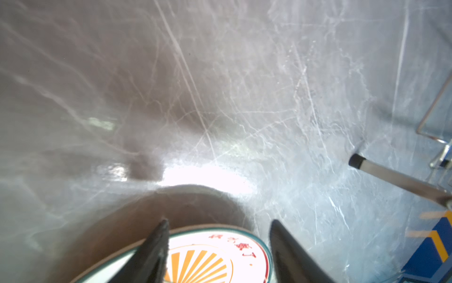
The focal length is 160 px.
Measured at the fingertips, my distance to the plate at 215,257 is 8.1 cm.
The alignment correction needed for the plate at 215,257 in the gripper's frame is 0.4 cm to the left and 7.6 cm down.
